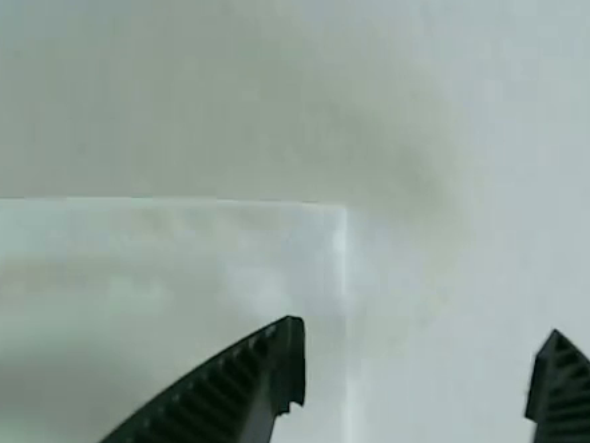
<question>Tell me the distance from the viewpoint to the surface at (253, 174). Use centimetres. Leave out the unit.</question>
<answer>15.9</answer>
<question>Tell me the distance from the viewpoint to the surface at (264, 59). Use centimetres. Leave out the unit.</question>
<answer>15.9</answer>
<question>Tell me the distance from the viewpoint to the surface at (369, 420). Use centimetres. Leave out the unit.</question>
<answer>15.8</answer>
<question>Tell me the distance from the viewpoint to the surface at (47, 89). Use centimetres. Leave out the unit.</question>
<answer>15.7</answer>
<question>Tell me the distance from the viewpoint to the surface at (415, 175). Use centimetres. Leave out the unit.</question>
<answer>16.0</answer>
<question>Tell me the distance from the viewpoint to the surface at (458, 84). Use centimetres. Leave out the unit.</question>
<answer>16.1</answer>
